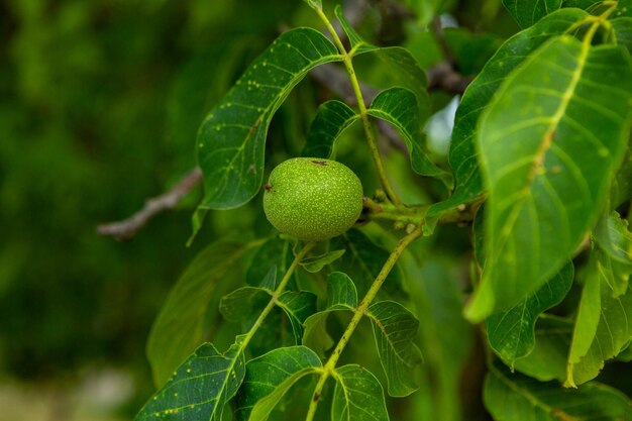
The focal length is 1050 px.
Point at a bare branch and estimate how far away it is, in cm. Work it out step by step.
Position in the image: (151, 208)
Endpoints: (103, 235), (201, 176)
Span in pixels = sqrt((201 - 103)^2 + (235 - 176)^2) = 114 px
Physical span ≈ 7.1 cm
Distance from the camera = focal length * physical span / span in pixels = 1050 * 7.1 / 114 = 65.4 cm
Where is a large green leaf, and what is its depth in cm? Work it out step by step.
Position in the image: (485, 96)
Endpoints: (428, 213), (563, 9)
Span in pixels = sqrt((563 - 428)^2 + (213 - 9)^2) = 245 px
Physical span ≈ 10.0 cm
Distance from the camera = focal length * physical span / span in pixels = 1050 * 10.0 / 245 = 42.9 cm
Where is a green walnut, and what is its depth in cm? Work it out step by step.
Position in the image: (312, 198)
Endpoints: (264, 197), (361, 199)
Span in pixels = sqrt((361 - 264)^2 + (199 - 197)^2) = 97 px
Physical span ≈ 4.3 cm
Distance from the camera = focal length * physical span / span in pixels = 1050 * 4.3 / 97 = 46.5 cm
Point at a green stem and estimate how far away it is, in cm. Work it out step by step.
Position in the image: (362, 111)
Endpoints: (318, 8), (395, 204)
Span in pixels = sqrt((395 - 318)^2 + (204 - 8)^2) = 211 px
Physical span ≈ 9.9 cm
Distance from the camera = focal length * physical span / span in pixels = 1050 * 9.9 / 211 = 49.3 cm
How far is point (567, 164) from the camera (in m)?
0.358
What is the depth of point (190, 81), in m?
0.761
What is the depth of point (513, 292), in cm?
35.5
